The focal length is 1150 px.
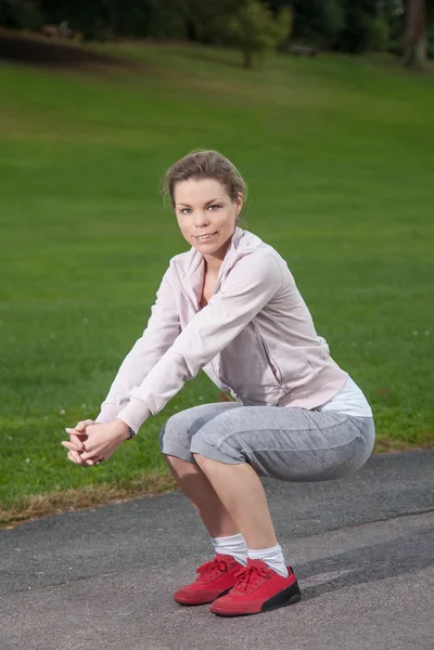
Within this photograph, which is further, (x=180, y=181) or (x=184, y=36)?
(x=184, y=36)

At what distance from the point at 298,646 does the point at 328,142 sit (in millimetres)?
33996

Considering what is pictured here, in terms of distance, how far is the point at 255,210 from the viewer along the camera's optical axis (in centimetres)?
2222

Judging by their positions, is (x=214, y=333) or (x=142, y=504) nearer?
(x=214, y=333)

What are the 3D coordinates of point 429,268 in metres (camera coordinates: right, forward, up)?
(2.73, 14.82, 0.73)

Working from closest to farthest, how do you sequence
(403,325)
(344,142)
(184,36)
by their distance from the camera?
(403,325)
(344,142)
(184,36)

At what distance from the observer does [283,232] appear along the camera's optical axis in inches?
739

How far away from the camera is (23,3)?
4847cm

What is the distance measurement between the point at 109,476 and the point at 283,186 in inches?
813

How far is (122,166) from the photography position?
97.3 feet

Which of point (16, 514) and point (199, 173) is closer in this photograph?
point (199, 173)

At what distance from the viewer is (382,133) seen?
39.4 m

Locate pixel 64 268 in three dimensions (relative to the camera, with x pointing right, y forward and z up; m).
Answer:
(-2.03, 15.32, 0.76)

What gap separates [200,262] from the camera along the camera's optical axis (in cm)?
420

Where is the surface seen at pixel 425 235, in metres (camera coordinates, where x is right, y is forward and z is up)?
(3.33, 18.33, 1.43)

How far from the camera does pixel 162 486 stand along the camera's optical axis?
19.2ft

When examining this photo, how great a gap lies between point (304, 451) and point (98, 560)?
1.16m

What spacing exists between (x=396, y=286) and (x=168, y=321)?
30.5 ft

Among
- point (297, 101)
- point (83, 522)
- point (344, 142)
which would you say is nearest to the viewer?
point (83, 522)

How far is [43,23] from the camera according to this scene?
165ft

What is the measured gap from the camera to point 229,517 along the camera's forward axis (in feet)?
13.9

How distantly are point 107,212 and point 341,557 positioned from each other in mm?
17817

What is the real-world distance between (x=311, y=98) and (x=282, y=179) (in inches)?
888
